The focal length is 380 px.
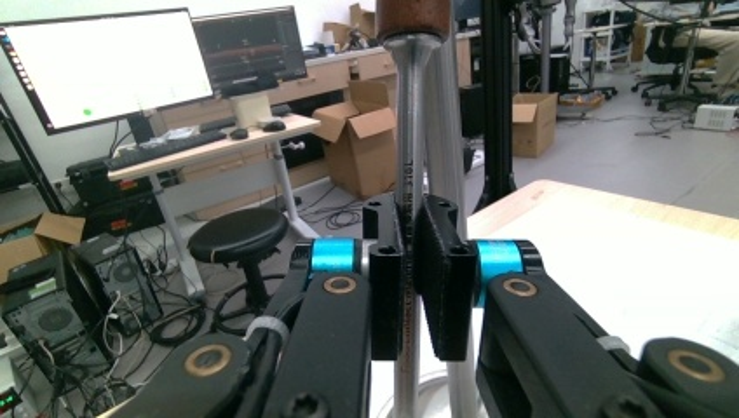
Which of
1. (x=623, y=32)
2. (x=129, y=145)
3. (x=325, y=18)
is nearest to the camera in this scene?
(x=129, y=145)

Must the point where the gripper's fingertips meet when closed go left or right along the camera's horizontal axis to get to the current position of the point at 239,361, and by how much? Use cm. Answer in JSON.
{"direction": "left", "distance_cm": 2.8}

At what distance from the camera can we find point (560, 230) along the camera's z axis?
54.3cm

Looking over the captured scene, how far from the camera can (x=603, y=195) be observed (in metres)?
0.646

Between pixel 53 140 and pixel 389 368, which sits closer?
pixel 389 368

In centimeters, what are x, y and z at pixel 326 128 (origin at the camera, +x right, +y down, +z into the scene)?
(-26.4, -50.2, 233.5)

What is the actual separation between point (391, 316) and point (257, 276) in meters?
1.277

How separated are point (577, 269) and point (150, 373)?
1.421m

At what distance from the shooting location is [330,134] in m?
2.313

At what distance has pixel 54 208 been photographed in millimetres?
2313

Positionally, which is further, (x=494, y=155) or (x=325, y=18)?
(x=325, y=18)

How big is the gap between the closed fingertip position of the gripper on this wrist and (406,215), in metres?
0.008

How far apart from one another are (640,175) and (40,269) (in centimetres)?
292.9

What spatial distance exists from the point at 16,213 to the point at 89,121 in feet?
4.496

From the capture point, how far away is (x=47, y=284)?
1221mm

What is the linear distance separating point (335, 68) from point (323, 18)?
24.76 inches

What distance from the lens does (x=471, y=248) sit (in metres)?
0.082

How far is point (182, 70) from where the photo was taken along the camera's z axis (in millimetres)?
1535

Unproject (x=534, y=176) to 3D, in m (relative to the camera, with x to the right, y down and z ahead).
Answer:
(1.041, -0.207, 2.390)

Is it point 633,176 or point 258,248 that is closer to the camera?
point 258,248

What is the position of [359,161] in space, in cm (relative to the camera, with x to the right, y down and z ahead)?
(-5.9, -29.1, 228.4)

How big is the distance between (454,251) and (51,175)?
3054mm

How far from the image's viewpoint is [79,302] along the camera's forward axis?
127.6 cm

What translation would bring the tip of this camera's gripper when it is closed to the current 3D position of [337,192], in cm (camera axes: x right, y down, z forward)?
(-23.1, -12.3, 248.3)

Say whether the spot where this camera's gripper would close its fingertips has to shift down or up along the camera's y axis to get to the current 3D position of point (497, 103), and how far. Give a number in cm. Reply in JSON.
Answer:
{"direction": "up", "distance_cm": 38.6}

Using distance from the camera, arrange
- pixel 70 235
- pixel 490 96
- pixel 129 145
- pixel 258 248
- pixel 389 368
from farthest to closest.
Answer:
pixel 70 235 > pixel 129 145 > pixel 490 96 > pixel 258 248 > pixel 389 368

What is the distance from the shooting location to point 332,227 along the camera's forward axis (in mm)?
2140
